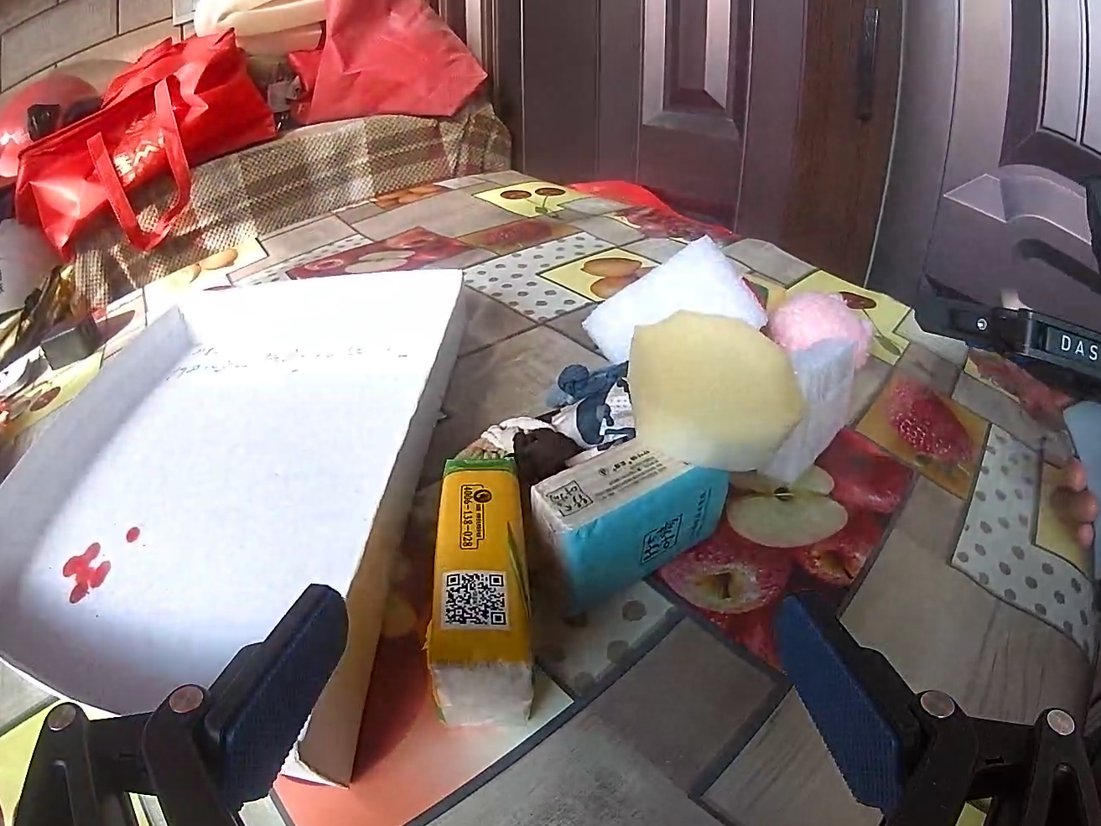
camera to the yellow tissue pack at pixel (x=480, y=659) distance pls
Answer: Roughly 11.6 cm from the viewpoint.
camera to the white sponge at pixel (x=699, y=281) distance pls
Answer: Roughly 21.8 cm from the viewpoint.
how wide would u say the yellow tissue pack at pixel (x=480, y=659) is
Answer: Around 2.5 cm across.
